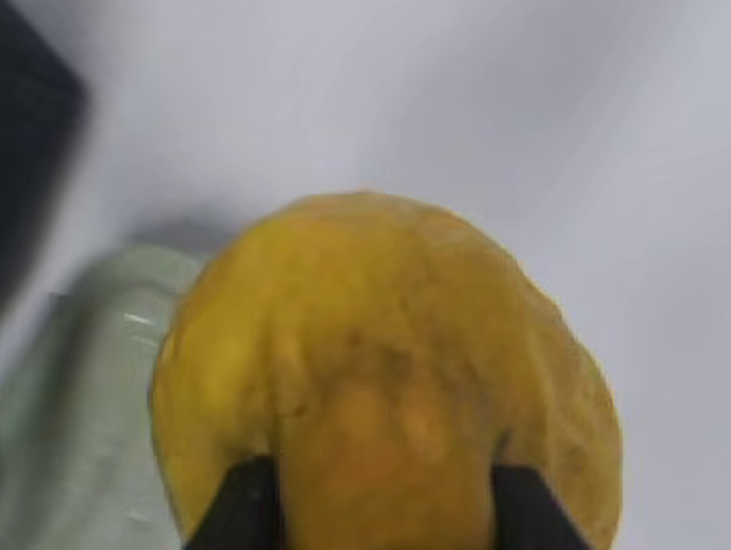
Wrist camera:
Q1. Tell me how far it is between the spot at pixel (270, 101) and the pear near (386, 399).
A: 44 cm B: 73 cm C: 17 cm D: 27 cm
A1. D: 27 cm

Q2. Tell me how far it is between the spot at pixel (625, 19) and the spot at pixel (523, 56). Roughly is fine.
A2. 4 cm

Q3. Tell me how far it is between the spot at pixel (86, 342) and the spot at pixel (333, 499).
A: 48 cm B: 155 cm C: 86 cm D: 27 cm
A3. D: 27 cm

